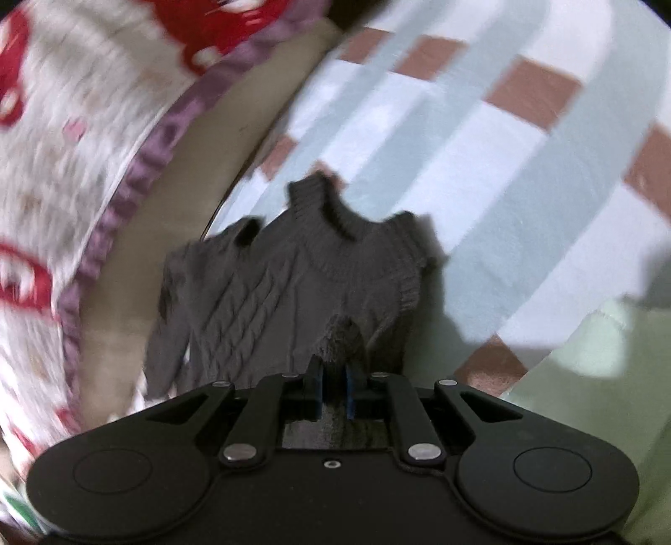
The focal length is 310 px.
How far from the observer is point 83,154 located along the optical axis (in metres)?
0.306

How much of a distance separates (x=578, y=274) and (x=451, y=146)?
13.5 centimetres

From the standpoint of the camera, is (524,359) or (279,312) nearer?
(524,359)

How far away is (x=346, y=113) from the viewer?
311 mm

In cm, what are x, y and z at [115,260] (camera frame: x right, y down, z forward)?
(-39.5, -5.4, 46.8)

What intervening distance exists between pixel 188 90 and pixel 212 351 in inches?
13.39

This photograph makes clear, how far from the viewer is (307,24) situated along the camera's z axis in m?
0.313

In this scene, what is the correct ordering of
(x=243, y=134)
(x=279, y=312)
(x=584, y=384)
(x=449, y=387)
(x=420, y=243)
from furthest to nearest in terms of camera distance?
(x=243, y=134), (x=279, y=312), (x=420, y=243), (x=584, y=384), (x=449, y=387)

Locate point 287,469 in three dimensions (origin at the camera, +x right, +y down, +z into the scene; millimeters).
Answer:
(-9, 36, 55)

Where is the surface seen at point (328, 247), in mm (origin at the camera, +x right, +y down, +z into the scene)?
(-4, -33, 244)

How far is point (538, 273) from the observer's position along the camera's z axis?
0.154 m

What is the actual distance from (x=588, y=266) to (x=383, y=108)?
238 mm

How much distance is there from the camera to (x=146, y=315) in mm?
584

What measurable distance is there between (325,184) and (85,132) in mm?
347

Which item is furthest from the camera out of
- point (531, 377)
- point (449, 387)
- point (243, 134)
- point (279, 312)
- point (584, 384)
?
point (243, 134)

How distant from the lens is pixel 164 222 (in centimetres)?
47.4

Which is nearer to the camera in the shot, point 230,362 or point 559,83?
point 559,83

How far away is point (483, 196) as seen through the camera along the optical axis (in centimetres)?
18.7

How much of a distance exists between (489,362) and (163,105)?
17.34 inches

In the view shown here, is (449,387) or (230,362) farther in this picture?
(230,362)

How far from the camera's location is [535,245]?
0.157m

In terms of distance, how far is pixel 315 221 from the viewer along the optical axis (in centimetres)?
26.7

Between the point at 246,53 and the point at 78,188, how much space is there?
0.317 metres
